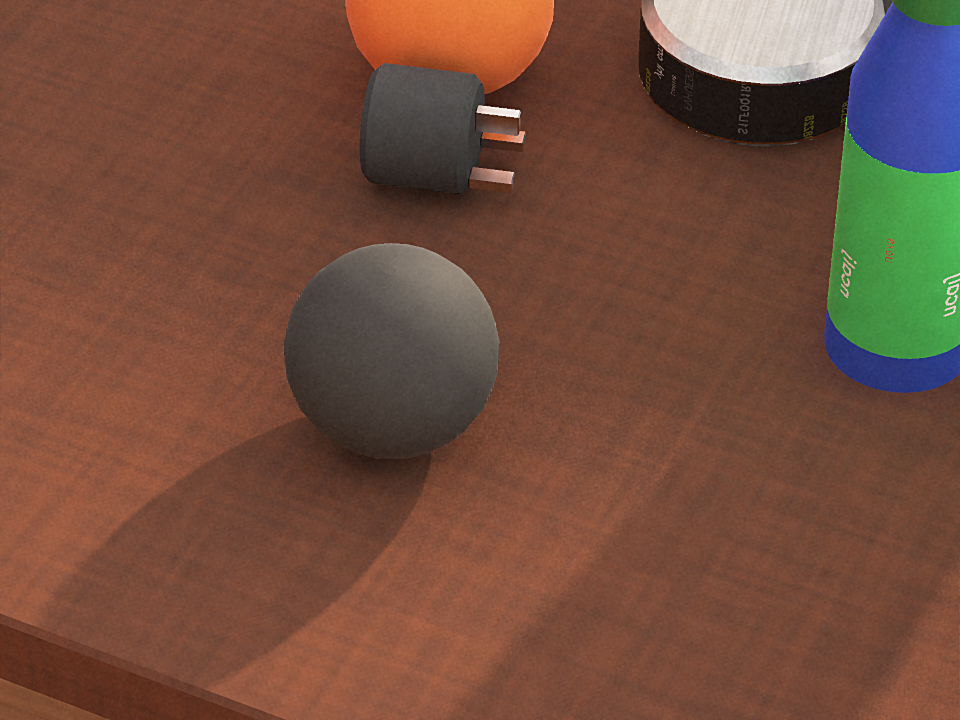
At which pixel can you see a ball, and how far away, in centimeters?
(391, 351), 99.3 centimeters

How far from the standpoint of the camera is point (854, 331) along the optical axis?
1.054 metres

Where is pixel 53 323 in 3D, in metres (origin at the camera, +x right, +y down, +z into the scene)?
(-0.139, -0.012, 1.085)

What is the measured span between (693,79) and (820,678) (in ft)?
0.829

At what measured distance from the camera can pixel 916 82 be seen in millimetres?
984

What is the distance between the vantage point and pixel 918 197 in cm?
100.7

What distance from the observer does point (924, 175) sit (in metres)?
1.001

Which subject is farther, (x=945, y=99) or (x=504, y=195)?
(x=504, y=195)

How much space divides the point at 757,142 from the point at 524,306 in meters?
0.114

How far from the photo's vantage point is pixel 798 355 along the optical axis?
1.075 meters

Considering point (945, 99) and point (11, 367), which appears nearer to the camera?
point (945, 99)

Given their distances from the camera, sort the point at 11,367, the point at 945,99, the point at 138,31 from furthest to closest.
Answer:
the point at 138,31 > the point at 11,367 > the point at 945,99

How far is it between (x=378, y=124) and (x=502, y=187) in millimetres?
48

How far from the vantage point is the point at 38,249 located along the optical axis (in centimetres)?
111.1

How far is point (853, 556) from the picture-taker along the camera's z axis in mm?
1010

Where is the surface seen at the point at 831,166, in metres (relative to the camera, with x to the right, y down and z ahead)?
(0.121, -0.067, 1.145)

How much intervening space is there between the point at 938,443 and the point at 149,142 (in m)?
0.299

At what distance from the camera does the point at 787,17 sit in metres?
1.149
